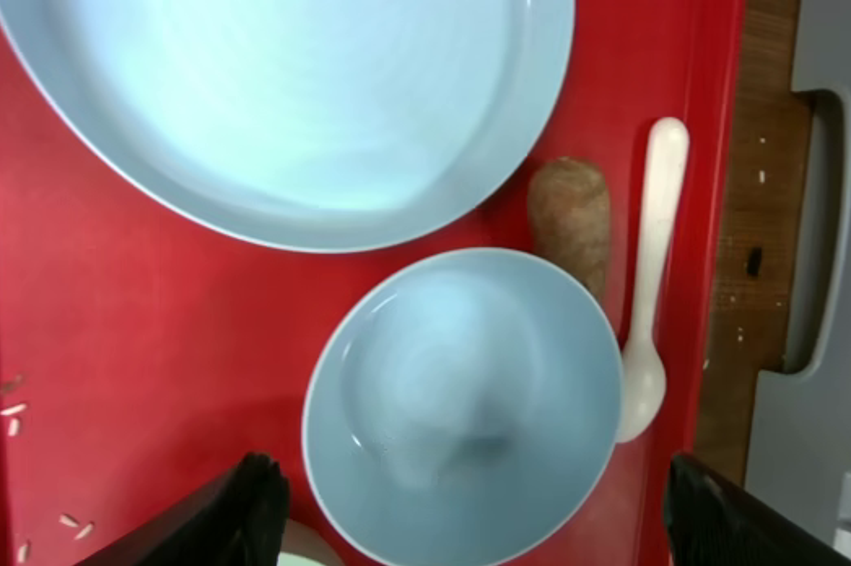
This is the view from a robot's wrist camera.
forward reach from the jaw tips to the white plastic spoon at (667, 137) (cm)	17.8
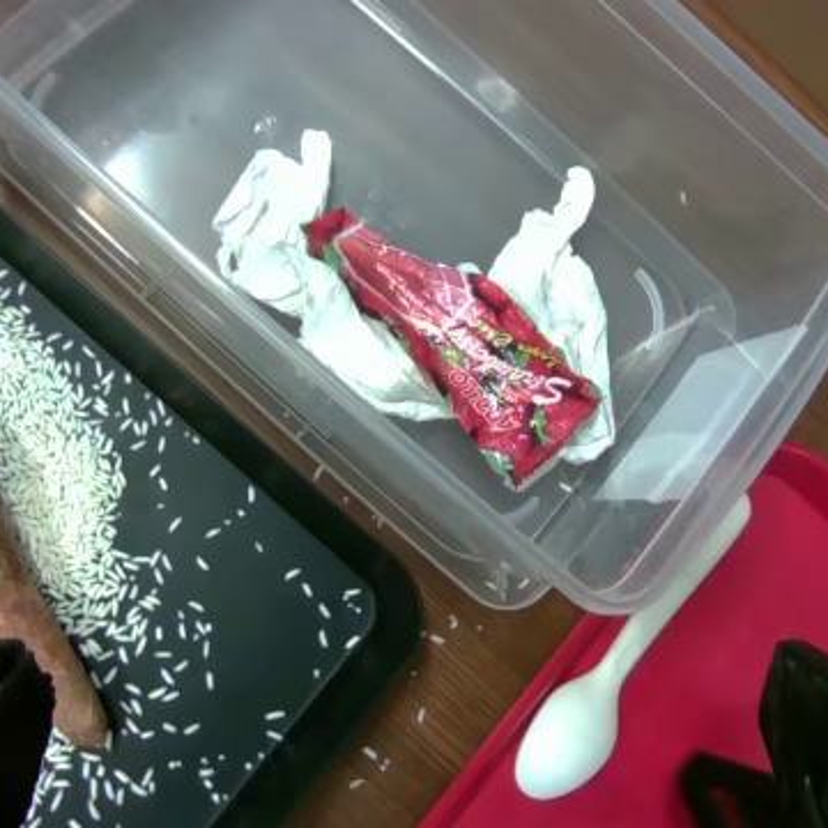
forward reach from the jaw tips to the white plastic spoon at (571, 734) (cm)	13.6
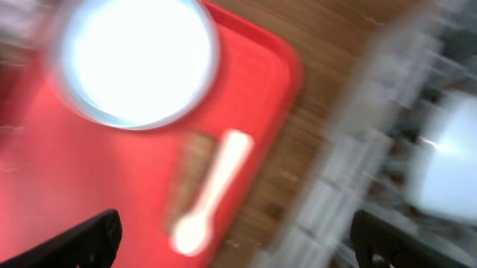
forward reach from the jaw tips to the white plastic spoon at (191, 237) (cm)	13.2
